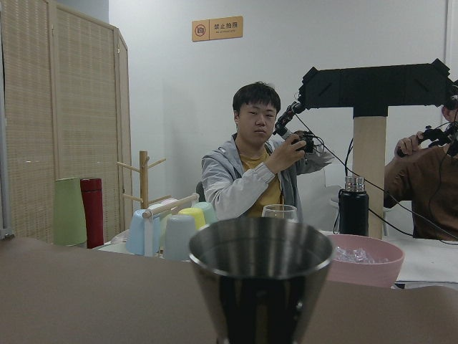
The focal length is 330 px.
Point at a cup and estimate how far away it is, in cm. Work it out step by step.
Position in the image: (285, 211)
Endpoints: (262, 208), (296, 214)
Apparent size = sqrt((296 - 262)^2 + (214 - 208)^2) = 35 px
Actual size ≈ 6.2 cm
Distance = focal length * actual size / apparent size = 330 * 6.2 / 35 = 58.5 cm
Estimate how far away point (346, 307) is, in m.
0.432
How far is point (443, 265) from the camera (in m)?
0.861
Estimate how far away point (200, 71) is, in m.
2.549
